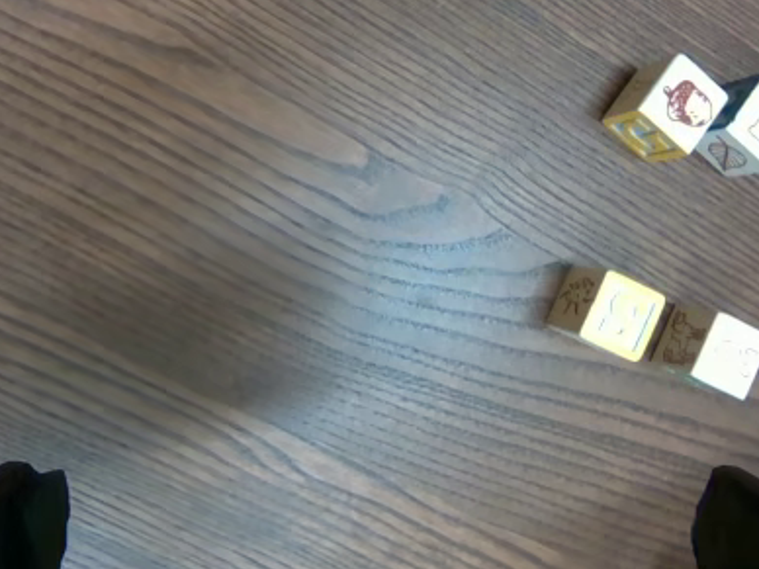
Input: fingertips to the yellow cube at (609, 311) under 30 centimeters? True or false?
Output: true
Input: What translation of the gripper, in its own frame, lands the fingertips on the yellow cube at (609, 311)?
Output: right by 10.4 centimeters, then down by 5.5 centimeters, then forward by 15.8 centimeters
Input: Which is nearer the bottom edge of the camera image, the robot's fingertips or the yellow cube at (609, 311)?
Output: the robot's fingertips
